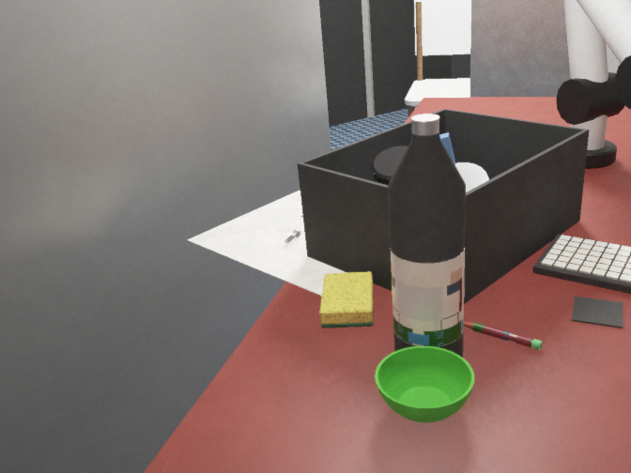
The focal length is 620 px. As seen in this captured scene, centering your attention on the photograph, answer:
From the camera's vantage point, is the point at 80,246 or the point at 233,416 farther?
the point at 80,246

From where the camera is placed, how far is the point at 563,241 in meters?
1.010

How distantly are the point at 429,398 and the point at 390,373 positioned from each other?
0.053 meters

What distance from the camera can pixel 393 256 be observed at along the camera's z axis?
2.381 ft

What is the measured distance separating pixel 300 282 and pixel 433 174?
0.391 metres

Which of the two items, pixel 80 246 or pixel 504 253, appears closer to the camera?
pixel 504 253

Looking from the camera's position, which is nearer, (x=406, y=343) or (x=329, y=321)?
(x=406, y=343)

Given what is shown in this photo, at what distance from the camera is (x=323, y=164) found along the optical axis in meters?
1.039

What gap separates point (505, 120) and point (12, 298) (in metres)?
0.883

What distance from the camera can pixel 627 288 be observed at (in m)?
0.879

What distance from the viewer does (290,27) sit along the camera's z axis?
184.8 centimetres

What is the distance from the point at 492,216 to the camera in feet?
2.909

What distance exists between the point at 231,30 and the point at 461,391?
1.113 m

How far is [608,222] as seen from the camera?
3.596 ft

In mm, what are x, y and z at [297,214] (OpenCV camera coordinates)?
(-37, -44, 1253)

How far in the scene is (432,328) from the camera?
73.3 cm

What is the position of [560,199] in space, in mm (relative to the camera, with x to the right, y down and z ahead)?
(412, -62, 1030)
